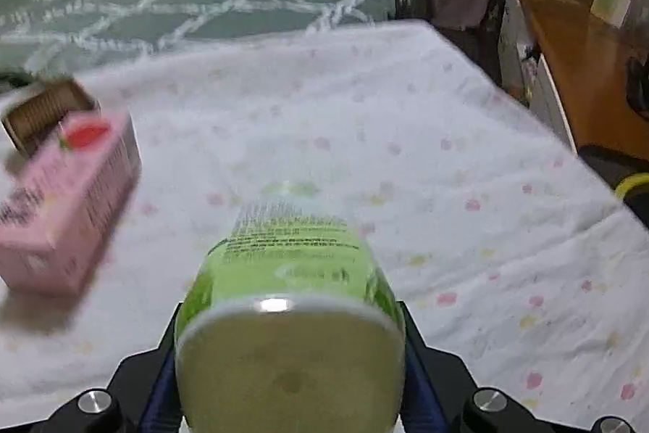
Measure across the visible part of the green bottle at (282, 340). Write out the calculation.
Physical span ≈ 4.9 cm
Edge pixels: (174, 340), (405, 340)
Span in pixels = 405 - 174 = 231 px
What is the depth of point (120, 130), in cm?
26.2
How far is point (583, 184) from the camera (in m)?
0.271
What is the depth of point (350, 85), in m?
0.372
